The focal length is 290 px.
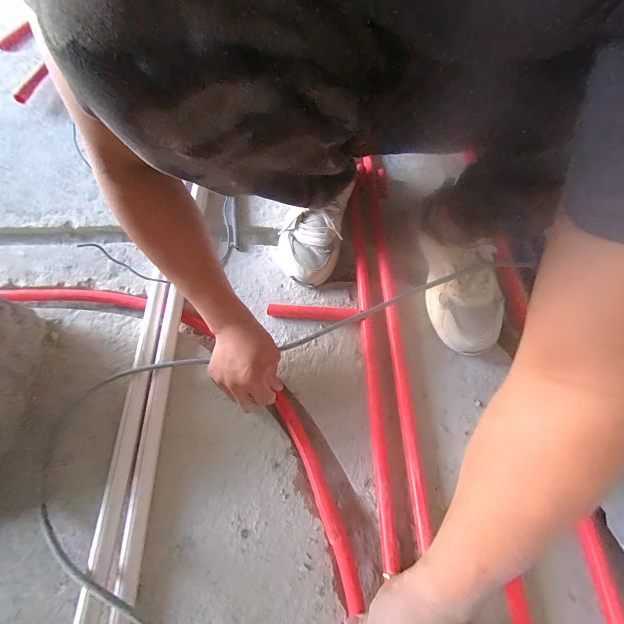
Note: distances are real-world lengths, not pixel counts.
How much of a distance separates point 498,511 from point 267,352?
0.292 m

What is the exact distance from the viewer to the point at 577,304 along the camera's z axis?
0.173 meters

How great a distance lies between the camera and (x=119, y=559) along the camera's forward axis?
13.77 inches

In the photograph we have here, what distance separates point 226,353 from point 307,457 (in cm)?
18.7

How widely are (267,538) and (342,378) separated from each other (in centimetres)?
23.3

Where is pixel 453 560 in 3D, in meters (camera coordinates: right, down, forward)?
(0.121, 0.213, 0.248)

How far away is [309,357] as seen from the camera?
1.548 ft

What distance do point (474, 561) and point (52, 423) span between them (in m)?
0.569

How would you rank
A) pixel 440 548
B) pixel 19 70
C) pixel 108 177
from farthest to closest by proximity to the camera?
pixel 19 70 → pixel 108 177 → pixel 440 548

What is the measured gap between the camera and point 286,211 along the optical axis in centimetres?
60.2

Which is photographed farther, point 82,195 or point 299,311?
point 82,195

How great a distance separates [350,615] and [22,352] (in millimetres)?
580

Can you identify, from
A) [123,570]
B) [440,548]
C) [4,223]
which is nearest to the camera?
[440,548]

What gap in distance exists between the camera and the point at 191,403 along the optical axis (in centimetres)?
44.3

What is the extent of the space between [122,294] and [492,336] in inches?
24.75

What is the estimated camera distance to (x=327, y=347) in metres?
0.477

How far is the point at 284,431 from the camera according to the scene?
425 mm

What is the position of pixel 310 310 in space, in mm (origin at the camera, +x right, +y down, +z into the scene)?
(-2, -3, 503)

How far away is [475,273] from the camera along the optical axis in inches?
16.82

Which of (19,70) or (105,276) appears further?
(19,70)

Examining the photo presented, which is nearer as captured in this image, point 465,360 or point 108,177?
point 108,177

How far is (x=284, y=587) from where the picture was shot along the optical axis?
357mm

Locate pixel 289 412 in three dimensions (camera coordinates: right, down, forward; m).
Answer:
(-0.035, 0.152, 0.438)
